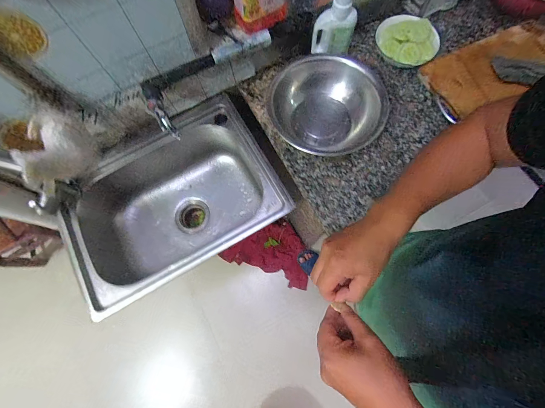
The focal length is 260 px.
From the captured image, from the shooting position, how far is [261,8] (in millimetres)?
551

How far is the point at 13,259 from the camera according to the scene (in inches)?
44.88

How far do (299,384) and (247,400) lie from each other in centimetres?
25.0

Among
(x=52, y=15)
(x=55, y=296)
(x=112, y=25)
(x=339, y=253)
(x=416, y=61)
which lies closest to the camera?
(x=339, y=253)

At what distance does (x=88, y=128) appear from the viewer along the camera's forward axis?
601mm

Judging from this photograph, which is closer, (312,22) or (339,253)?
(339,253)

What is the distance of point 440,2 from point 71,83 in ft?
3.194

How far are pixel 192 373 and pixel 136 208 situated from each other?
90.2cm

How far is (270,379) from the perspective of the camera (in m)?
1.216

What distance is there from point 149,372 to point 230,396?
0.414 metres

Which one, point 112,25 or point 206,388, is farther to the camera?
point 206,388

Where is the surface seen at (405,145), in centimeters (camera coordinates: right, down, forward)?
(34.1, -14.9, 65.8)

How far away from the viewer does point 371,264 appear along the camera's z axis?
12.07 inches

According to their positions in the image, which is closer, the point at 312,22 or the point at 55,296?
the point at 312,22

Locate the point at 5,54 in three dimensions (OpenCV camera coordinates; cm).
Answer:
(-42.9, -24.1, 41.3)

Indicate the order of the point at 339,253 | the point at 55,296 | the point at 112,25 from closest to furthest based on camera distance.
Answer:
the point at 339,253 < the point at 112,25 < the point at 55,296

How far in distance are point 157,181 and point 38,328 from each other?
1477 millimetres

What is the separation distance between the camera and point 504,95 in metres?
0.656

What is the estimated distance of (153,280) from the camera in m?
0.597

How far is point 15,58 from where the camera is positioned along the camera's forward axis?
1.395ft

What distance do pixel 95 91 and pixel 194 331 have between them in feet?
3.798

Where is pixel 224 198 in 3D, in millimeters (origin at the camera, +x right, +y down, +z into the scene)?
(-155, -18, 831)

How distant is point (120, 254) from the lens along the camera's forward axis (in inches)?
29.68
